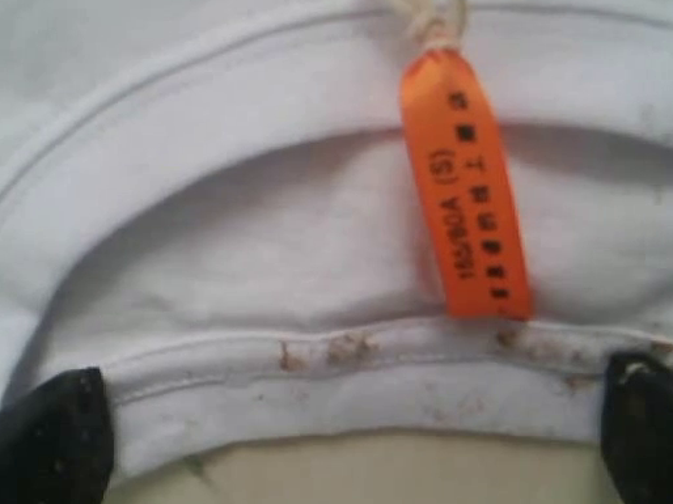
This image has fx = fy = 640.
**Question:** Straight-line distance, point (633, 87) to point (191, 396)?
[A] 87 mm [B] 156 mm
**Answer:** [A]

**Question:** If I'm looking through this camera, how far away is the orange neck tag at (464, 190)?
[A] 427 mm [B] 43 mm [C] 199 mm [D] 92 mm
**Answer:** [D]

**Question:** I want the one farther from the camera, point (633, 87) or point (589, 444).
[A] point (589, 444) [B] point (633, 87)
**Answer:** [A]

**Question:** What's the range from the camera to the collar at (327, 373)?
[A] 242 mm [B] 114 mm [C] 54 mm [D] 25 mm
**Answer:** [B]

**Question:** What's the depth of point (41, 180) in this frame?
[A] 29 mm [B] 100 mm [C] 54 mm [D] 16 mm
**Answer:** [B]

**Question:** Is point (191, 396) more distant from the camera than 60 mm?
[A] No [B] Yes
**Answer:** [B]

